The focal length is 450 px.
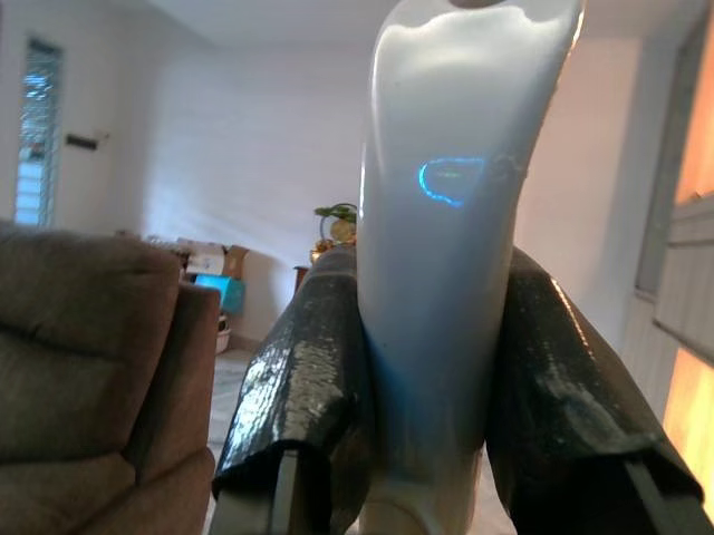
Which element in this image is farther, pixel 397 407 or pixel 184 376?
pixel 184 376

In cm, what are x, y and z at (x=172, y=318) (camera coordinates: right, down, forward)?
(-39.1, 12.1, 94.5)

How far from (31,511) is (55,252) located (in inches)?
18.15

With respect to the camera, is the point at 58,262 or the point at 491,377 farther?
the point at 58,262

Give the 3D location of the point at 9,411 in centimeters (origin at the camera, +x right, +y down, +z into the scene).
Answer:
(-64.3, 27.9, 83.0)

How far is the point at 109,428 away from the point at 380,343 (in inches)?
38.26

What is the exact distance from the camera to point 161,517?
0.901 metres

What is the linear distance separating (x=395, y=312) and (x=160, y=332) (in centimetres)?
95.2

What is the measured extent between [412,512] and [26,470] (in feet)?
3.322

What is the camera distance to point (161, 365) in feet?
3.028

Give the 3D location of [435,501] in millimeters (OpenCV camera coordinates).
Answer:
(12, 38, 71)

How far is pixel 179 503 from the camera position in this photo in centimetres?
94.1

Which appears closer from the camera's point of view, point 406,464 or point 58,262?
point 406,464

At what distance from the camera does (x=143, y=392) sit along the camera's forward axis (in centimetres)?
88.9

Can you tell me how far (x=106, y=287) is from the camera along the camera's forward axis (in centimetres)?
85.8

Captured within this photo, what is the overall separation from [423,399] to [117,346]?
0.929m

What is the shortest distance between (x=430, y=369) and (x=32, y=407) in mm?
1010

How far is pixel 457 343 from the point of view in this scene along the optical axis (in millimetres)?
61

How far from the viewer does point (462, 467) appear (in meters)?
0.070

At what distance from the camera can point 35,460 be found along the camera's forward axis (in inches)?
32.43

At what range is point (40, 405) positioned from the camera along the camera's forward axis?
2.712 ft
